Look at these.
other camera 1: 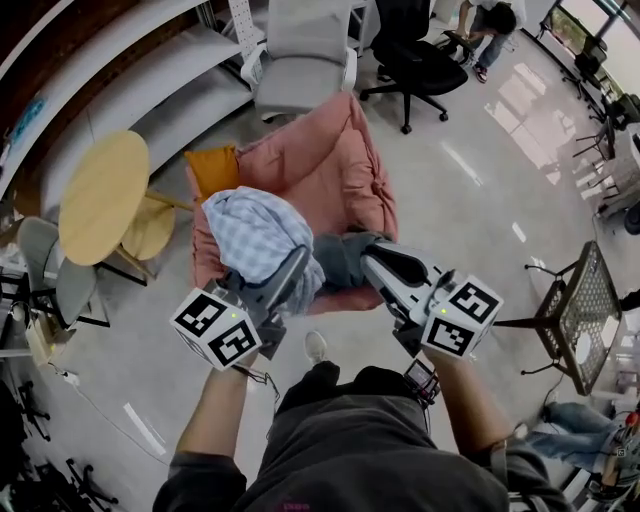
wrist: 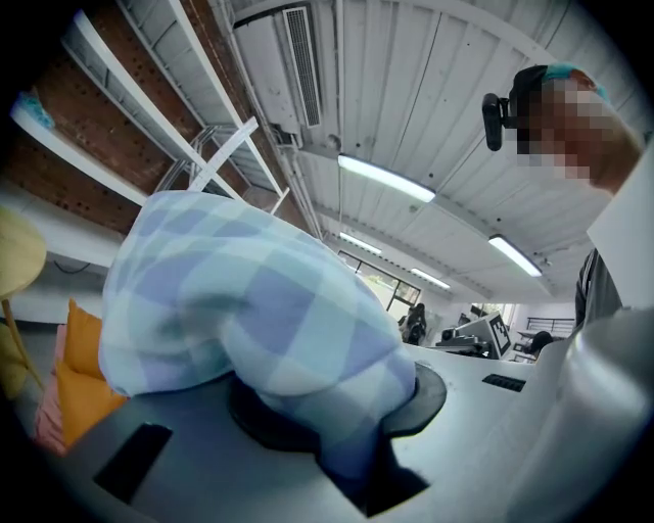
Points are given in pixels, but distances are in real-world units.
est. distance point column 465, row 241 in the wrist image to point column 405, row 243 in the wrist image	1.5 metres
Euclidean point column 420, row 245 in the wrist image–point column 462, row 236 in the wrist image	1.2 metres
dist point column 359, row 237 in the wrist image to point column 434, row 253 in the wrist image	2.0 metres
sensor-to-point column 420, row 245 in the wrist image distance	3.5 metres
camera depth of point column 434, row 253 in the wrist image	3.4 metres
